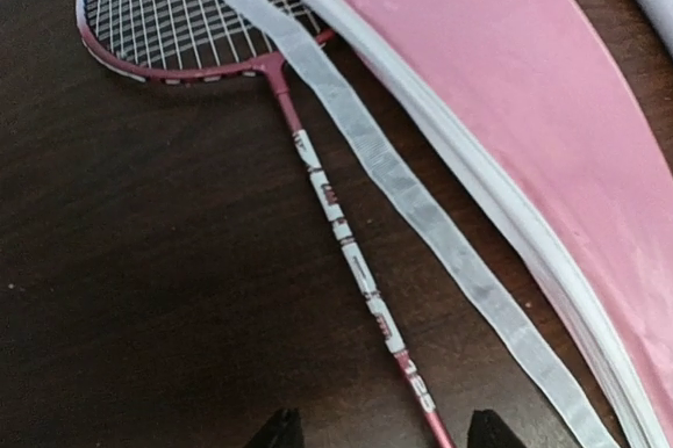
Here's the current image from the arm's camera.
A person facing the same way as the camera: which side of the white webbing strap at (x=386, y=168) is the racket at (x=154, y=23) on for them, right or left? left
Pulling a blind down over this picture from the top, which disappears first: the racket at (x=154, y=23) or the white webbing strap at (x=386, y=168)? the racket
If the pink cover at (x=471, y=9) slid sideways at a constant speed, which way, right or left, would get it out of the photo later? left
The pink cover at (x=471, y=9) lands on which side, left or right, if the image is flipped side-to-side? left
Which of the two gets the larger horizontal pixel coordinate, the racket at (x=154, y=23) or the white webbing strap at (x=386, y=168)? the white webbing strap
